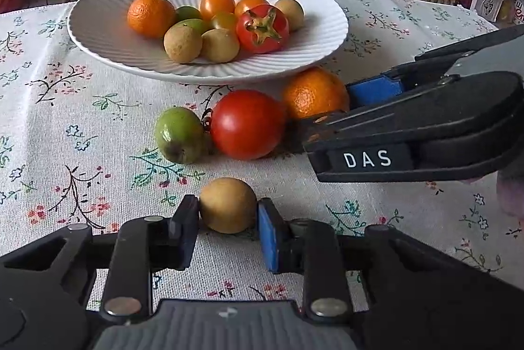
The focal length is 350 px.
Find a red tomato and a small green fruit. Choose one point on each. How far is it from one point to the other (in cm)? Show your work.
Red tomato: pixel (249, 121), depth ≈ 17.7 cm
Small green fruit: pixel (178, 130), depth ≈ 18.0 cm
Offset in the image plane ≈ 3.6 cm
Depth offset = 18.0 − 17.7 = 0.3 cm
Straight-line distance = √(offset in the image plane² + depth offset²) = √(3.6² + 0.3²) = 3.6 cm
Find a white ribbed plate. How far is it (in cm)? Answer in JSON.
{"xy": [97, 26], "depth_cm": 23.8}
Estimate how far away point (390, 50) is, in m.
0.308
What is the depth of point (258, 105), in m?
0.181
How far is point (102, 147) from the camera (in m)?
0.196
